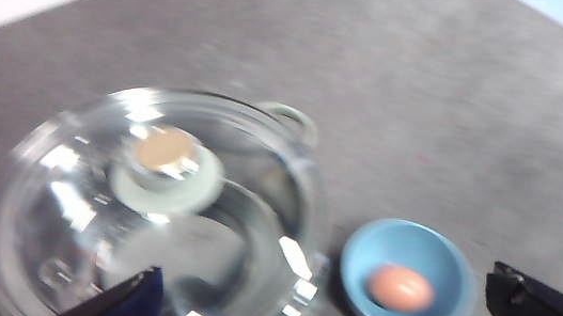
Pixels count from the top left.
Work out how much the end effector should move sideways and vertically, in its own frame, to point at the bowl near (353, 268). 25 mm right; 176 mm down
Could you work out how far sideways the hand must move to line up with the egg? 70 mm right
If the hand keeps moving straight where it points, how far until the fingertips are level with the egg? 294 mm
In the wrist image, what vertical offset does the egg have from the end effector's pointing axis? 192 mm down
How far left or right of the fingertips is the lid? 189 mm left
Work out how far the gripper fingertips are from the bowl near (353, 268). 351 mm
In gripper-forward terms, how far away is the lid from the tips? 219 mm
